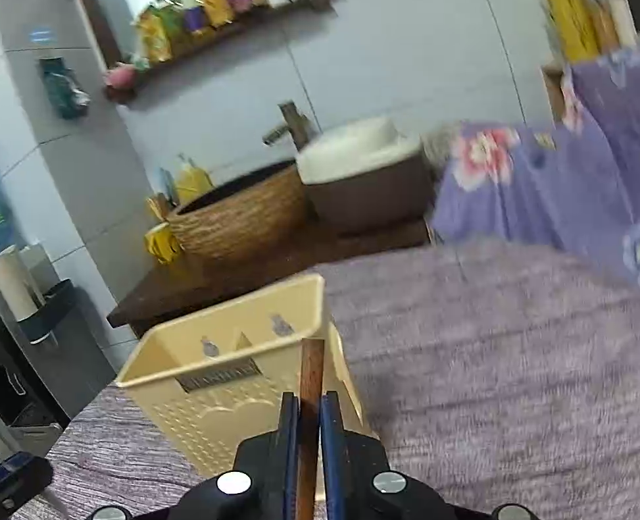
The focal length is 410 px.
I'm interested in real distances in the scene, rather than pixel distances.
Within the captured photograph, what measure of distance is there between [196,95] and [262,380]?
1.136 m

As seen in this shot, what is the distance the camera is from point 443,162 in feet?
2.564

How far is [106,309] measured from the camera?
1.007 meters

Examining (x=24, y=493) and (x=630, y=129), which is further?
(x=630, y=129)

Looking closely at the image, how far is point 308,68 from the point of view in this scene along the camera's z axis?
107.4 centimetres

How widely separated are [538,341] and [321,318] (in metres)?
0.242

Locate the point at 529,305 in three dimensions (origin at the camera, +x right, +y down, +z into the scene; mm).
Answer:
(224, 43, 388)

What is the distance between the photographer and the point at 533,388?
11.57 inches

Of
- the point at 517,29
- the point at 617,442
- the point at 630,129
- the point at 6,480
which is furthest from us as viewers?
the point at 517,29

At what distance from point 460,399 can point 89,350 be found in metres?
1.075

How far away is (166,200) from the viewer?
4.052 feet

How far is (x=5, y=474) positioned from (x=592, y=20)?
125.4 cm

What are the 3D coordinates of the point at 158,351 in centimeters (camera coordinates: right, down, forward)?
(-12.2, 6.7, 28.4)

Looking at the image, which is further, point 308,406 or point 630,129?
point 630,129

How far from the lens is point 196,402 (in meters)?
0.232

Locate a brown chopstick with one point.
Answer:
(307,397)

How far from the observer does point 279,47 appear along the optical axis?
105.5 cm

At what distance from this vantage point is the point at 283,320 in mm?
283
